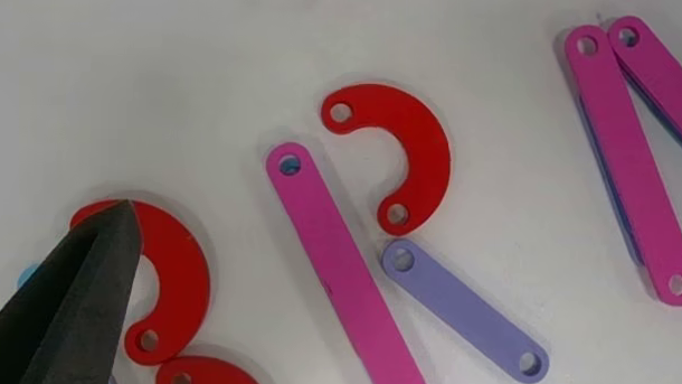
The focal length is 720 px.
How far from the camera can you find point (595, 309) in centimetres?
31.4

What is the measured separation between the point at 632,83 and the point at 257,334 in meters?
0.203

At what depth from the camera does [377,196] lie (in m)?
0.317

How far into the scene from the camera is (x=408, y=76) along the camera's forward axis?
0.326 m

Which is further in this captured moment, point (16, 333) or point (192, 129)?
point (192, 129)

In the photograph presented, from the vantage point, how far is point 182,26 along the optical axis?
12.81 inches

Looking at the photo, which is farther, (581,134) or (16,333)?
(581,134)

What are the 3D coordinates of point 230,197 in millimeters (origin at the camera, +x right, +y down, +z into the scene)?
(-47, 3, 315)

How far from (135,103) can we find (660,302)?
248mm

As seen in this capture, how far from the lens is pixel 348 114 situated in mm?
323

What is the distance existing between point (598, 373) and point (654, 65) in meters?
0.139

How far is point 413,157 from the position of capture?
316mm

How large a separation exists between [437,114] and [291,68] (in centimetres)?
6.8

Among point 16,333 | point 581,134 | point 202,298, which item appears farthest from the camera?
point 581,134

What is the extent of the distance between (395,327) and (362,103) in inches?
3.85

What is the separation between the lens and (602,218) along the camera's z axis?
0.320m

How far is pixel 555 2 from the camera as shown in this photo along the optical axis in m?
0.334

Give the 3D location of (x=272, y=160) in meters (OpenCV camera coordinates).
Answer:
(-0.028, -0.013, 0.307)

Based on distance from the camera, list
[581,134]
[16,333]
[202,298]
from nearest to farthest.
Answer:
1. [16,333]
2. [202,298]
3. [581,134]

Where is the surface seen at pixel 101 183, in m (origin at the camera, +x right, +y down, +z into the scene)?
(-0.102, -0.003, 0.313)

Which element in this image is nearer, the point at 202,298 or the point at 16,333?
the point at 16,333

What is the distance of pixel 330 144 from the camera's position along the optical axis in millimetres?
320

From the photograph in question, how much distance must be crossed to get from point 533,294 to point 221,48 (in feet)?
0.573
